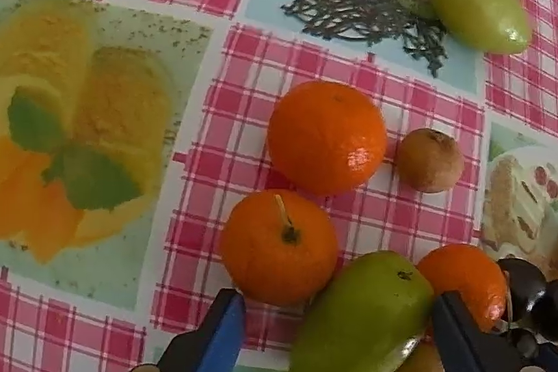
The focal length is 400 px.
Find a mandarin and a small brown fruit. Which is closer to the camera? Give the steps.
Mandarin: at (327, 134), depth ≈ 12.5 cm
Small brown fruit: at (428, 160), depth ≈ 14.6 cm
Depths: 12.5 < 14.6
Closer: mandarin
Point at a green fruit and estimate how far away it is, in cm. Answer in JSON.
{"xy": [370, 316], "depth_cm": 11.4}
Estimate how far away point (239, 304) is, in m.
0.115
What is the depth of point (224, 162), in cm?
14.4
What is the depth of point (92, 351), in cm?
11.6
